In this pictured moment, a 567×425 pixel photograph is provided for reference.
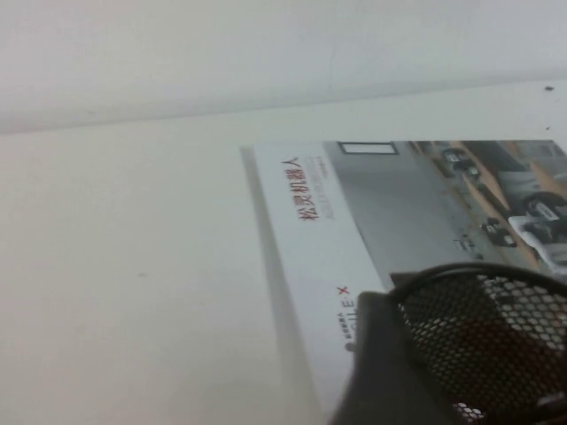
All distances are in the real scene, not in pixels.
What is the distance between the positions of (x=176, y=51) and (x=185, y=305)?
0.643ft

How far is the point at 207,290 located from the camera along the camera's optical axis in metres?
0.271

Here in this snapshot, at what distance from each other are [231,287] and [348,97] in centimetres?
24.1

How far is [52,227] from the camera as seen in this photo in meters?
0.297

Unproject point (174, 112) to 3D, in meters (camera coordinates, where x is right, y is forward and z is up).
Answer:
(-0.078, 0.403, 0.080)

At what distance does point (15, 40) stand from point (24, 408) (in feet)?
0.742

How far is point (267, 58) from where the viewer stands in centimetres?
40.4

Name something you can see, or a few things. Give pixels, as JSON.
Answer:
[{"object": "mesh holder", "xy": [496, 328]}]

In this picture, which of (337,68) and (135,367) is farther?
(337,68)

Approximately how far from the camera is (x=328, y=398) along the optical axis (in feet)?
0.746

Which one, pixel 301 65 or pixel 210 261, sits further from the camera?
pixel 301 65

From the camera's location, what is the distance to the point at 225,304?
0.869 feet

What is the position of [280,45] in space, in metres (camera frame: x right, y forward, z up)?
(0.002, 0.401, 0.129)

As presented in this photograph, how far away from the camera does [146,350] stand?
0.242 m

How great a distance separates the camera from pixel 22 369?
231mm

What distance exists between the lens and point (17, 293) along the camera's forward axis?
0.261 m

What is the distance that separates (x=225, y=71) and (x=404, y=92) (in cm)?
16.7
